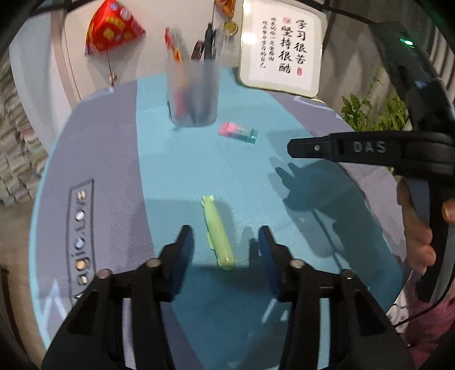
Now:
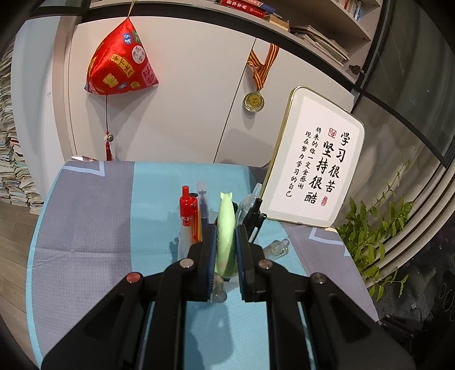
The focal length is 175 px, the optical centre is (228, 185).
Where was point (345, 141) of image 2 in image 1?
[302, 26]
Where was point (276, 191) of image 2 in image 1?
[251, 65]
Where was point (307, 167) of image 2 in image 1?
[272, 44]
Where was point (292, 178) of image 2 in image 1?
[261, 53]
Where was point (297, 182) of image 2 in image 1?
[267, 56]
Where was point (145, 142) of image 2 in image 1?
hidden
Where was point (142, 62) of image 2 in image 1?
[129, 19]
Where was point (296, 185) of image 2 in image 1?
[267, 58]
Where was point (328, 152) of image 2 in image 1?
[287, 33]
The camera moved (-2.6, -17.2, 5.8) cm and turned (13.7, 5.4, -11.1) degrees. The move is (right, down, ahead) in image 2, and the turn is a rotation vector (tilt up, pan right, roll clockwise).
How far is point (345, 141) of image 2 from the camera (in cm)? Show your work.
Same point in image 1: (302, 26)
Lens distortion: too large to triangulate
Depth by eye ~ 27.5 cm
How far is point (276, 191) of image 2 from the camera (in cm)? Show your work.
Same point in image 1: (251, 65)
Lens distortion: too large to triangulate
Depth by eye ~ 29.0 cm
